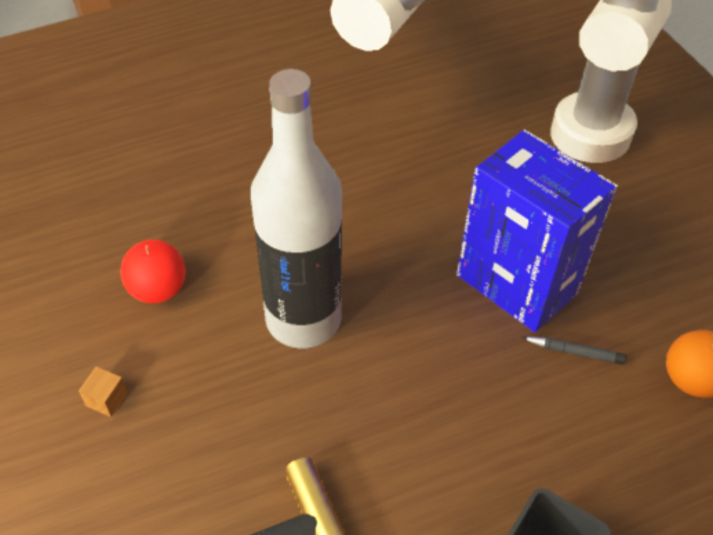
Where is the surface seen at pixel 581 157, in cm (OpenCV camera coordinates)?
(24.8, -12.2, 100.0)

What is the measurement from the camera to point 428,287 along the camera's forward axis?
89.7 cm

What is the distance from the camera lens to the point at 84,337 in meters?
0.852

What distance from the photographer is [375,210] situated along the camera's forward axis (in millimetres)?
960

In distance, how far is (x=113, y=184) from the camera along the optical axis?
38.57 inches

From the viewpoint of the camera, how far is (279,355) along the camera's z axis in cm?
84.4

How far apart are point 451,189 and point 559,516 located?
1.300 feet

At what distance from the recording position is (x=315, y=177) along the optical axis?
0.690 metres

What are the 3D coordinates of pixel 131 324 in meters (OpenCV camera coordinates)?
(-0.226, 0.058, 0.862)

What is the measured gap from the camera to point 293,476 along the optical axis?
74.4 cm

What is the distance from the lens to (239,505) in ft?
2.462

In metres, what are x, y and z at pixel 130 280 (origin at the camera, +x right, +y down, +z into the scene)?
(-0.222, 0.013, 0.841)

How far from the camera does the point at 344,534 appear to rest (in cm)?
71.7
